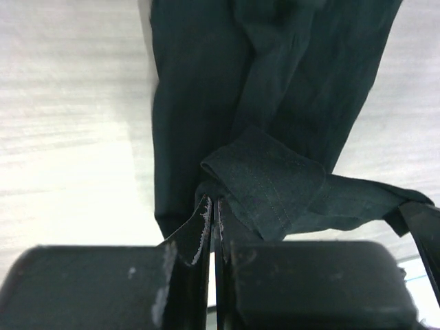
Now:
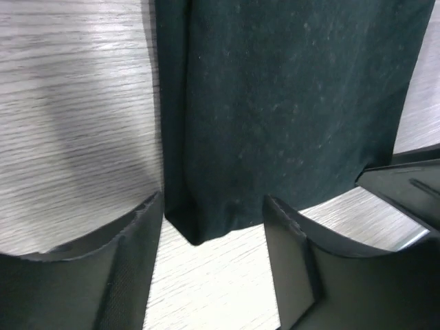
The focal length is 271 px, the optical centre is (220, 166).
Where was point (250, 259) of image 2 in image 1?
hidden
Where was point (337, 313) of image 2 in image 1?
on the gripper
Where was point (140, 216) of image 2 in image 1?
on the gripper
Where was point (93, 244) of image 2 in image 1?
on the gripper
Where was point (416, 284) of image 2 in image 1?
on the gripper
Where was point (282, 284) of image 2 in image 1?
on the gripper
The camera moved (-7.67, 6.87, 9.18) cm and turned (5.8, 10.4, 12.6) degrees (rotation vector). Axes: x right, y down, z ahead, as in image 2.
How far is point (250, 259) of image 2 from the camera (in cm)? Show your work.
Same point in image 1: hidden, so can't triangulate
Depth by eye ≈ 21.6 cm
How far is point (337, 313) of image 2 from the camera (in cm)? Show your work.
Same point in image 1: it moves with the camera, so can't triangulate
Depth by eye ≈ 6.5 cm
